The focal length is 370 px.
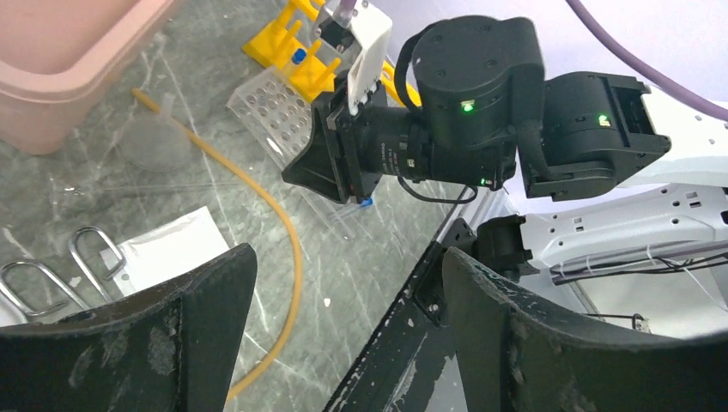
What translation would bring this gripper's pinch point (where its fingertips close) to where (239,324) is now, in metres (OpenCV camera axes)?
(-0.037, 0.023, -0.020)

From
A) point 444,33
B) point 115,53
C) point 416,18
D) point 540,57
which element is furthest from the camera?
point 416,18

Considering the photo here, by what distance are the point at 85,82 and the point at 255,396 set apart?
29.9 centimetres

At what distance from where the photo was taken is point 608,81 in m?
0.254

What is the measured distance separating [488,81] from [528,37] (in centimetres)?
3.4

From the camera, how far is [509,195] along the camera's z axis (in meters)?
0.798

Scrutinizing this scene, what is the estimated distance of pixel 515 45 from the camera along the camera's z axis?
0.195 metres

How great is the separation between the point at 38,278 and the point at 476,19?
1.207ft

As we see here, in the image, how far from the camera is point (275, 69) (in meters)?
0.450

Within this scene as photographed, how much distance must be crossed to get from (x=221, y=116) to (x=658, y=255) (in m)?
0.729

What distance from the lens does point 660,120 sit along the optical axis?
246mm

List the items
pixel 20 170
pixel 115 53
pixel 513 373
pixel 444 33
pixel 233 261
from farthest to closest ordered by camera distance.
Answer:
pixel 20 170, pixel 115 53, pixel 444 33, pixel 233 261, pixel 513 373

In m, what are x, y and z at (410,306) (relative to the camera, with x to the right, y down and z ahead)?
(0.067, 0.138, 0.519)

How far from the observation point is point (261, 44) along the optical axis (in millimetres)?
492

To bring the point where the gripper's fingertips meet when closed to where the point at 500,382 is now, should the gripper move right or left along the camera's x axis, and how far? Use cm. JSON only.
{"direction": "right", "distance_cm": 3.8}

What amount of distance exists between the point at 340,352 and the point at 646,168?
34.3 cm

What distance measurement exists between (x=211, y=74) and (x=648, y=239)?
0.532 meters

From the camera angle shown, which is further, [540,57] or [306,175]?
[306,175]

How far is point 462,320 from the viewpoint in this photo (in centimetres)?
11.7

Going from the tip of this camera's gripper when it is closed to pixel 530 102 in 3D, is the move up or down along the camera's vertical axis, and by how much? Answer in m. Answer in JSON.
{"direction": "up", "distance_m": 0.079}

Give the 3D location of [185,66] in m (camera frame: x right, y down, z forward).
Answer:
(-0.207, -0.165, 0.427)

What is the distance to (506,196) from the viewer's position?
78.9 centimetres

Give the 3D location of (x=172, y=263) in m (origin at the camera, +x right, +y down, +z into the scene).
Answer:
(-0.177, 0.052, 0.343)

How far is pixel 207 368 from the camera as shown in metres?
0.102

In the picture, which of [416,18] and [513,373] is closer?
[513,373]

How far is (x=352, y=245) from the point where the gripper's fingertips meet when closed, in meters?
0.343

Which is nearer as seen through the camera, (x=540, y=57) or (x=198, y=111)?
(x=540, y=57)
